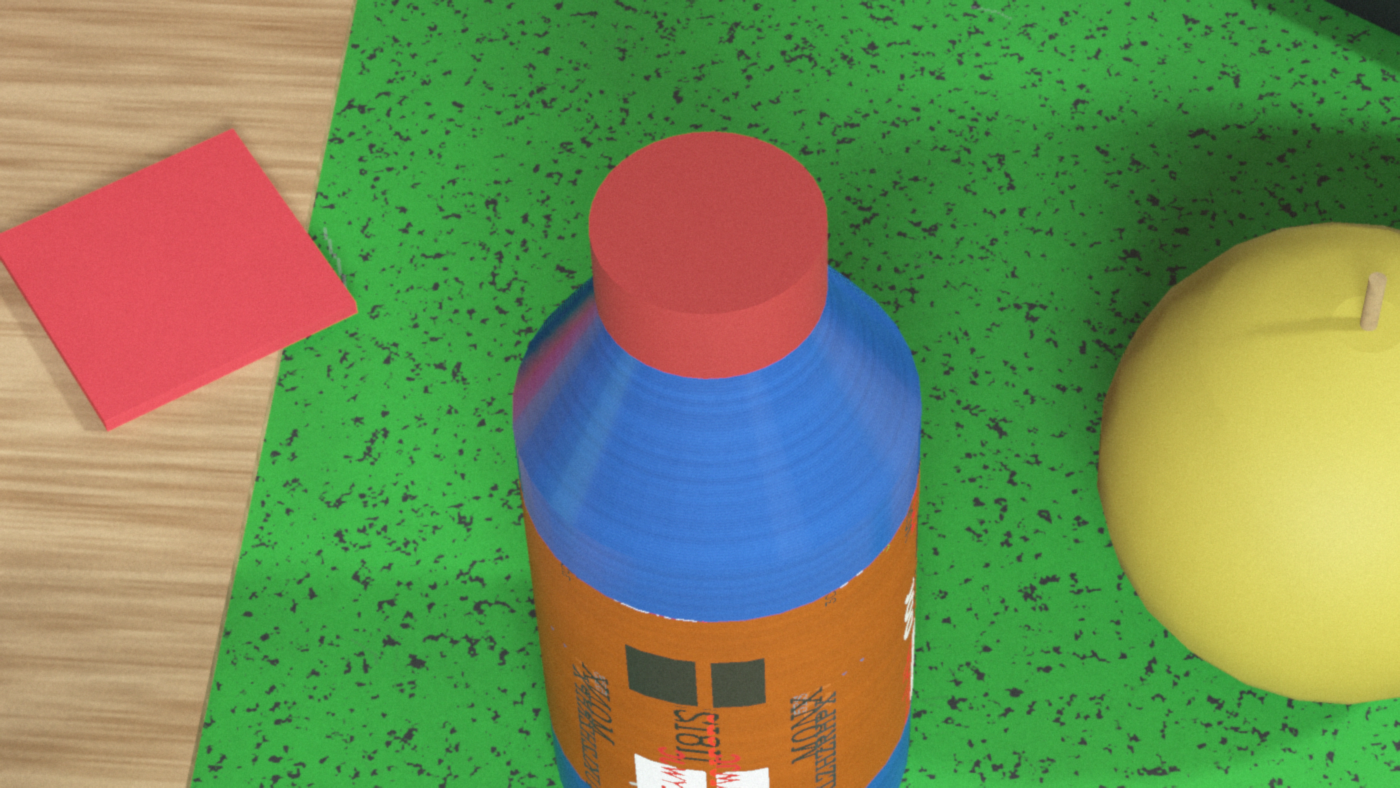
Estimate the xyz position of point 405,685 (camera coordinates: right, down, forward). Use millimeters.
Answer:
(-46, 46, 522)

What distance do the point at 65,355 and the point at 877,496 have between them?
0.178 meters

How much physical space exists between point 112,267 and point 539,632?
12.9cm

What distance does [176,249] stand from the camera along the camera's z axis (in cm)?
57.0

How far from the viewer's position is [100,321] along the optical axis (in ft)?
1.840

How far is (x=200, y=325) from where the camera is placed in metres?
0.560

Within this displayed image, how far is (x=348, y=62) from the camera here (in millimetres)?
603

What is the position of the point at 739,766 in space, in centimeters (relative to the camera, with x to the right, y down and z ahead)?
(0.6, 5.3, 47.0)

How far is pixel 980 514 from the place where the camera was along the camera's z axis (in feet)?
1.765

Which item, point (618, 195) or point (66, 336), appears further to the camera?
point (66, 336)

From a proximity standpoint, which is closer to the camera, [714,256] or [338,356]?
[714,256]

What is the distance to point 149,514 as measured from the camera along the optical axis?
0.540m

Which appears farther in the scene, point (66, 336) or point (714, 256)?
point (66, 336)

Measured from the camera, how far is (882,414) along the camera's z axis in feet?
1.432

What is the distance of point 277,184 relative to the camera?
0.582m

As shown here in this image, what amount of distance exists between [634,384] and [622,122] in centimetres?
17.4

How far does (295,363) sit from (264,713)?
0.227ft

